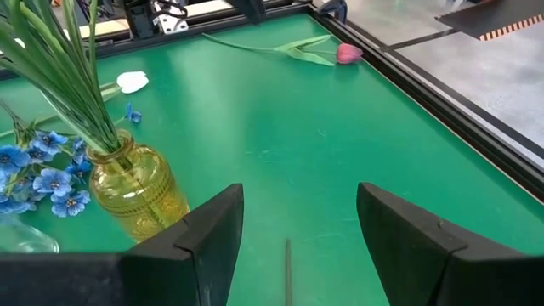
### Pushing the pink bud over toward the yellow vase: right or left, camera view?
Left

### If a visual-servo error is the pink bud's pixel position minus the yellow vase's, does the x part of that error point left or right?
Right

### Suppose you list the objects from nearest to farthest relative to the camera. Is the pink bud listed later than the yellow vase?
Yes

